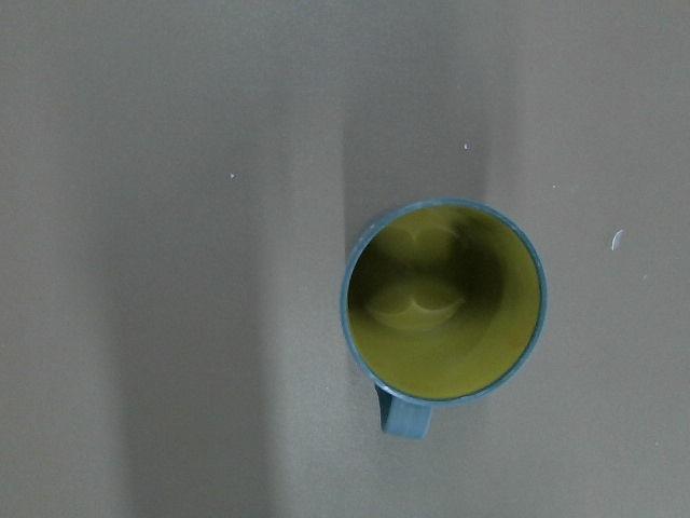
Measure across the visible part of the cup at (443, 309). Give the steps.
Actual size: about 8.3 cm
Edges: (349, 349), (542, 269)
Size in the image = sqrt((542 - 349)^2 + (349 - 269)^2) = 209 px
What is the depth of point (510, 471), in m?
0.308
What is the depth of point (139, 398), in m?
0.302
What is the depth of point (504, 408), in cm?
30.4
